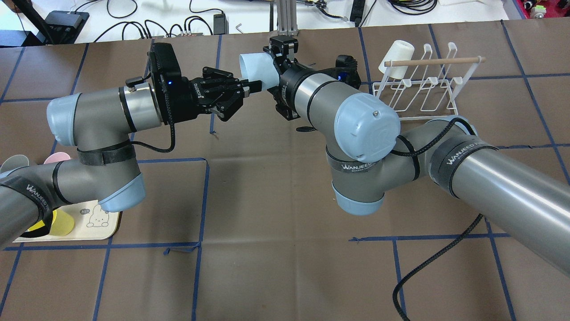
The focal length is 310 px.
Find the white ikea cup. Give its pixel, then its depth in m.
(400, 50), 0.819 m
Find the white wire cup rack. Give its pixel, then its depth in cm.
(431, 89), 94.9 cm
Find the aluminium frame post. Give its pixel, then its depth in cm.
(287, 26), 103.4 cm
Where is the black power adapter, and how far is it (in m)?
(220, 23), 1.209 m
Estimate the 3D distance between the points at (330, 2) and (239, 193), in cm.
86.7
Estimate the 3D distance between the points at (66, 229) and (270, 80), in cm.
67.7
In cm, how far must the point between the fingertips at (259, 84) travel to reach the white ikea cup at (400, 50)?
44.8
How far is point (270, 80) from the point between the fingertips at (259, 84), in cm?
2.4
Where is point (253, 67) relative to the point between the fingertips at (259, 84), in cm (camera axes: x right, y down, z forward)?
-1.0, -2.7, -1.7
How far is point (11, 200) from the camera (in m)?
0.430
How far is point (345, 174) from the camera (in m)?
0.431
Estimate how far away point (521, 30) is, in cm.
103.4
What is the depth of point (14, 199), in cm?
43.4
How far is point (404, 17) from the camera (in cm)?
118.2
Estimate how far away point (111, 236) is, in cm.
81.0
